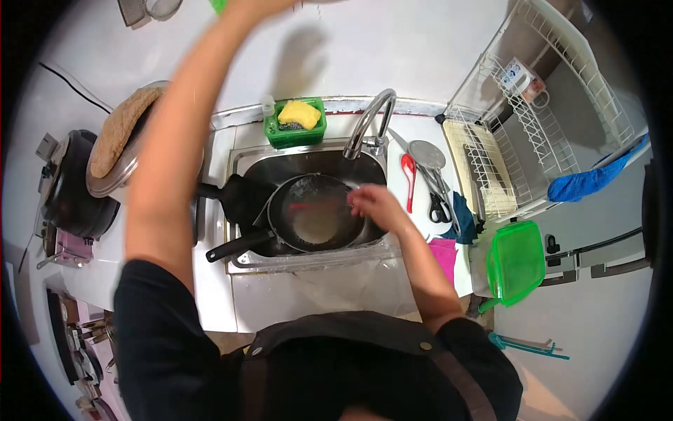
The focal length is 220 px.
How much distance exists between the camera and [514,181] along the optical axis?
517 millimetres

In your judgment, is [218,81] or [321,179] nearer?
[218,81]

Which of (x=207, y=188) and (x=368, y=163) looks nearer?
(x=207, y=188)

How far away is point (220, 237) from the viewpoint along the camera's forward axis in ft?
1.600

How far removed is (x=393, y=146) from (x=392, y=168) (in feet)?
0.251

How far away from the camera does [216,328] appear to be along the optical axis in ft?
1.365

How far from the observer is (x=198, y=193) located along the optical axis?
1.475 ft

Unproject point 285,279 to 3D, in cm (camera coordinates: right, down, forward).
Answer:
(-10.2, 15.3, 46.7)

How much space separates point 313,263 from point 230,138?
17.30 inches

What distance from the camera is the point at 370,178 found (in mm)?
640

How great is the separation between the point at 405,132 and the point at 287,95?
74.9cm

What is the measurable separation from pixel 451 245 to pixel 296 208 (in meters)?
0.492

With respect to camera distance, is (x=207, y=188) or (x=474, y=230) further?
(x=474, y=230)

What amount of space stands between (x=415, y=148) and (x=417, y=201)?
15.2 centimetres

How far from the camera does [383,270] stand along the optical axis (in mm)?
486

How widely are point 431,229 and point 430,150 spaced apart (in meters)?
0.226

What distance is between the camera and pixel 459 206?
0.519 m

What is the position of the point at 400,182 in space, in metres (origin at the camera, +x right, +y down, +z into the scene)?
(0.187, -0.078, 0.547)

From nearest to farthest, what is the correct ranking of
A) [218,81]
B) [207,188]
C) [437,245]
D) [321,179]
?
[218,81] → [207,188] → [437,245] → [321,179]

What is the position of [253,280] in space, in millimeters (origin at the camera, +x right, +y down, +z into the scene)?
(-181, 158, 463)

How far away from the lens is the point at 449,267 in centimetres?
47.8

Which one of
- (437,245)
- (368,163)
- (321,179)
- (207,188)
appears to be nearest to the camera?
(207,188)

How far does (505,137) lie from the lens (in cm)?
53.0
